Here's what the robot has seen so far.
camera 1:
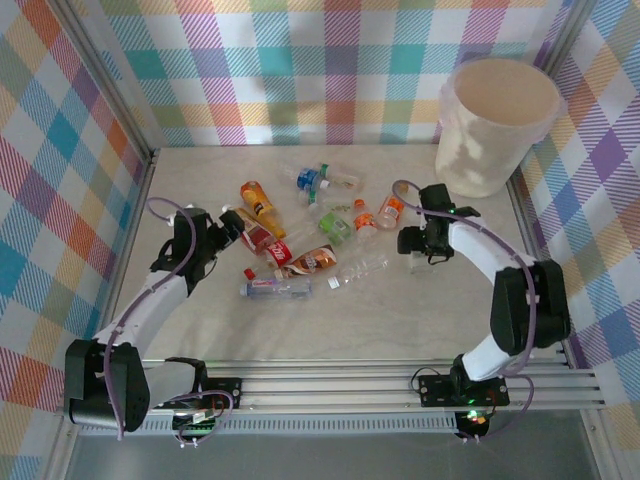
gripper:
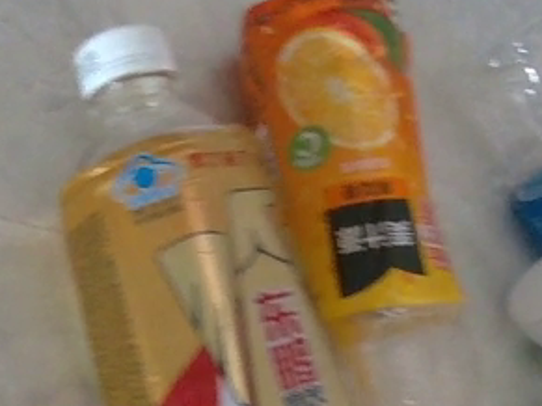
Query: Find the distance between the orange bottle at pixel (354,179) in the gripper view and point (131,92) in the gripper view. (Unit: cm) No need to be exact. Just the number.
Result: 8
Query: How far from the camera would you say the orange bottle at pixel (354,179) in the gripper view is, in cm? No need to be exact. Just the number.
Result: 25
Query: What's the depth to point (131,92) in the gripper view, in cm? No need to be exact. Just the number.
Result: 22
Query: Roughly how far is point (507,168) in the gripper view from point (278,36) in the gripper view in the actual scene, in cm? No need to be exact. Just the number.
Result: 16
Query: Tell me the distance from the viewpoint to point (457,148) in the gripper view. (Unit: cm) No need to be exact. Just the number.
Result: 38
